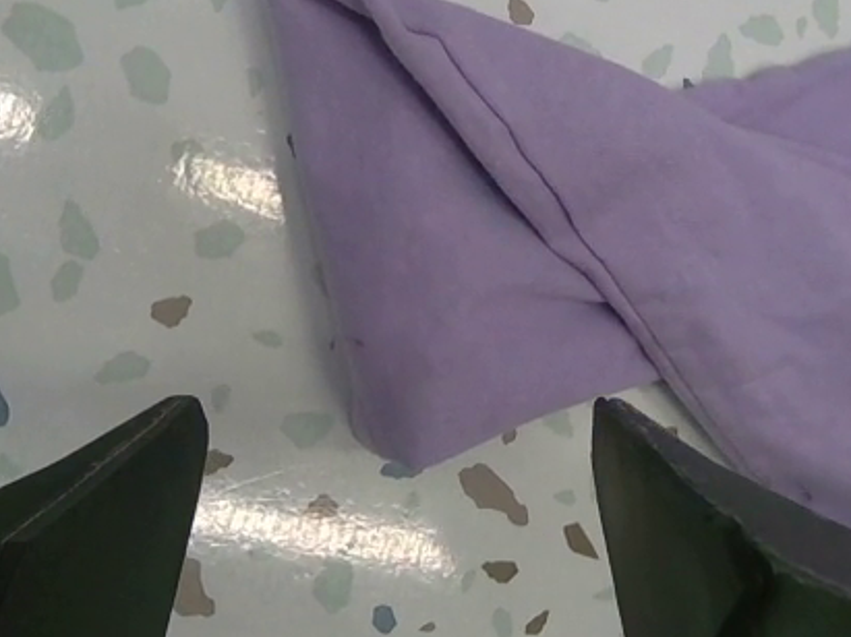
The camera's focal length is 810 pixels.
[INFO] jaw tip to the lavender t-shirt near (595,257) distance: 0.110 m
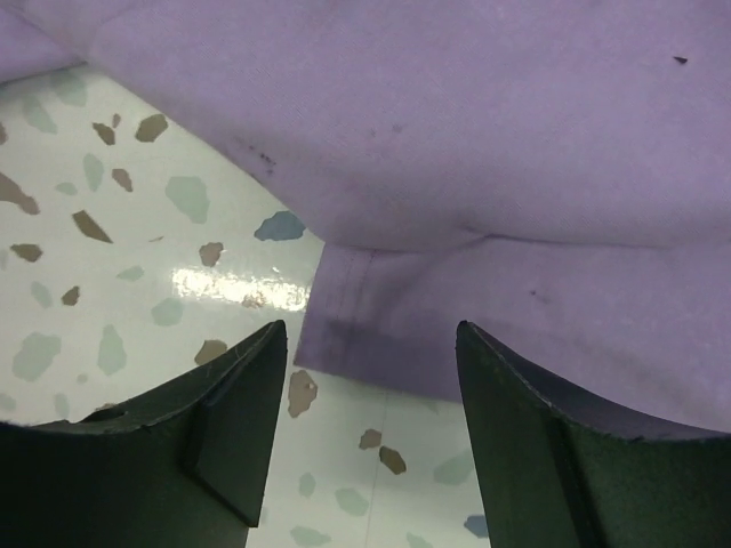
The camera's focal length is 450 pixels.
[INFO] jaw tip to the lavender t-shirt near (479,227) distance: 0.049 m
